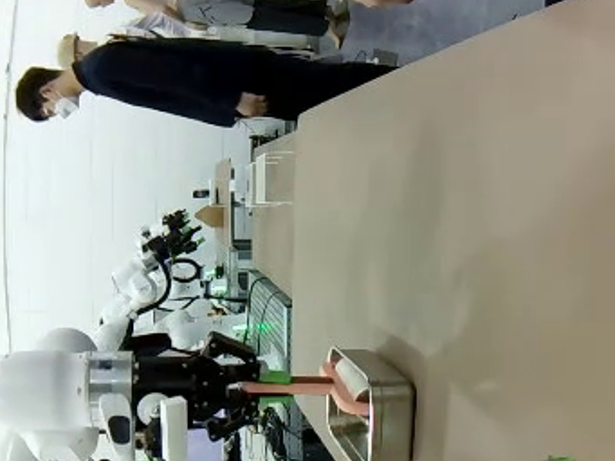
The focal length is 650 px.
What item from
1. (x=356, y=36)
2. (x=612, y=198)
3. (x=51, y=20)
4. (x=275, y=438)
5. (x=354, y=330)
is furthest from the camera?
(x=51, y=20)

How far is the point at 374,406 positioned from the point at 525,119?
34.8 cm

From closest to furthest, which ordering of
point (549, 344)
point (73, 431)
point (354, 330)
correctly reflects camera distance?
point (549, 344) → point (73, 431) → point (354, 330)

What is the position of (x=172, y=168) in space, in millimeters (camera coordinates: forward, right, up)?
(5021, -1055, 494)

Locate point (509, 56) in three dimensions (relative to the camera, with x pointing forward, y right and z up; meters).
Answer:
(0.524, 0.168, 0.151)

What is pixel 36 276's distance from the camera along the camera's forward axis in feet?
15.688

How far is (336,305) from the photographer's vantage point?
3.366 ft

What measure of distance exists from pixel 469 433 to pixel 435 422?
8.0 cm

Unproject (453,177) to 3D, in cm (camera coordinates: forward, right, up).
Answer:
(62.8, 14.2, 5.3)

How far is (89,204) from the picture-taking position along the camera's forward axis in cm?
487.7

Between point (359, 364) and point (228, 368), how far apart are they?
0.514 ft

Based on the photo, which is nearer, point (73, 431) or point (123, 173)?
point (73, 431)

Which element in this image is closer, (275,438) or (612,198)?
(612,198)

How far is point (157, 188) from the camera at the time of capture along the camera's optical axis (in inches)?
197.17

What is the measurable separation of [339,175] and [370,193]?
15.1cm

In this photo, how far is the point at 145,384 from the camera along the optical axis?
66.8cm

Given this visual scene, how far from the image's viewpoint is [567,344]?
43.9 cm

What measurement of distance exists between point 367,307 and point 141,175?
4343 mm

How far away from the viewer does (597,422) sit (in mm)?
395

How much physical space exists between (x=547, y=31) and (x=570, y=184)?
0.413 feet

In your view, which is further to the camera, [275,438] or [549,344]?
[275,438]

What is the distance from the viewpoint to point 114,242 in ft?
16.254

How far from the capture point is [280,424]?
2.383 meters
